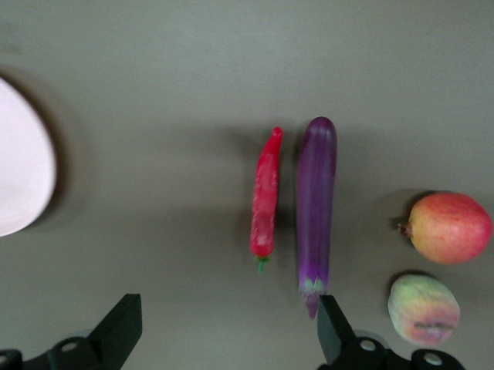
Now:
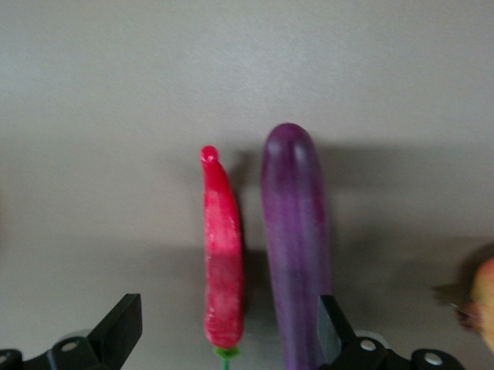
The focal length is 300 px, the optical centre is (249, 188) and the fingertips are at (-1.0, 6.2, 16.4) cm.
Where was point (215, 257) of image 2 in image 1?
[261, 197]
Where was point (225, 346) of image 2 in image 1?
[262, 254]
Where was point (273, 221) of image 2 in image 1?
[307, 174]
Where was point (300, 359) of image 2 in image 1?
[311, 259]
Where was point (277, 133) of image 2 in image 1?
[317, 122]
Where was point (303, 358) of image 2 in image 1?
[314, 258]
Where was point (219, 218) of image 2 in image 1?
[268, 172]
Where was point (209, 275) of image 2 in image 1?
[255, 209]
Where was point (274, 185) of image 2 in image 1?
[310, 152]
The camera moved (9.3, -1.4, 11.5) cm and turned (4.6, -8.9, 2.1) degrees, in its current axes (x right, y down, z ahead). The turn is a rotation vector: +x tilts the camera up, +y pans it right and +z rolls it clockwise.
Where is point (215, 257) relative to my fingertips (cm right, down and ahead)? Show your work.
Match in image 1: (261, 197)
Lens distortion: small
Corrected for the turn = (261, 197) rotated by (-4.6, 8.9, -2.1) degrees = (309, 220)
Parallax in x = 309 - 215 = 94 px
Pixels from centre = 309 - 249 = 60 px
Depth = (focal length × move right - pixels from centre × move ahead) / parallax = (300 × 9.3 - 60 × 11.5) / 94 = (2790 - 690) / 94 = 2100 / 94 = 22.3 cm
Right of the camera = (x - centre x) × depth / focal length = (215 - 249) × 22.3 / 300 = -2.5 cm
Down from the camera = (y - centre y) × depth / focal length = (257 - 188) × 22.3 / 300 = 5.1 cm
Offset = (right, down, depth) - fingertips = (-2.5, 5.1, 22.3) - (-1.0, 6.2, 16.4) = (-1.5, -1.1, 5.9) cm
Is that point where the fingertips would close? no
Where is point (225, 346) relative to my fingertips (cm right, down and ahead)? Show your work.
Match in image 1: (262, 254)
Lens distortion: small
Corrected for the turn = (262, 254) rotated by (-4.6, 8.9, -2.1) degrees = (313, 280)
Parallax in x = 313 - 225 = 88 px
Pixels from centre = 313 - 249 = 64 px
Depth = (focal length × move right - pixels from centre × move ahead) / parallax = (300 × 9.3 - 64 × 11.5) / 88 = (2790 - 736) / 88 = 2054 / 88 = 23.3 cm
Right of the camera = (x - centre x) × depth / focal length = (225 - 249) × 23.3 / 300 = -1.9 cm
Down from the camera = (y - centre y) × depth / focal length = (346 - 188) × 23.3 / 300 = 12.3 cm
Offset = (right, down, depth) - fingertips = (-1.9, 12.3, 23.3) - (-1.0, 6.2, 16.4) = (-0.9, 6.1, 6.9) cm
Is that point where the fingertips would close? no
